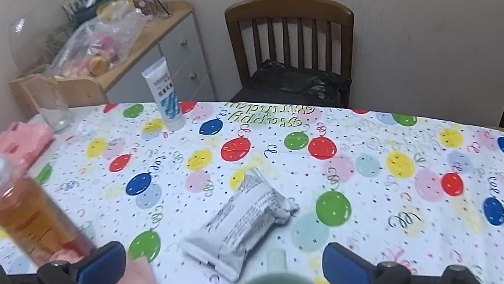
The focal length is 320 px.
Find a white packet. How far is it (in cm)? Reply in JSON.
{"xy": [224, 241], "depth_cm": 31.0}
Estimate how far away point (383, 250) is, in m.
0.301
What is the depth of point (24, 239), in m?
0.258
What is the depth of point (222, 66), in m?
1.207
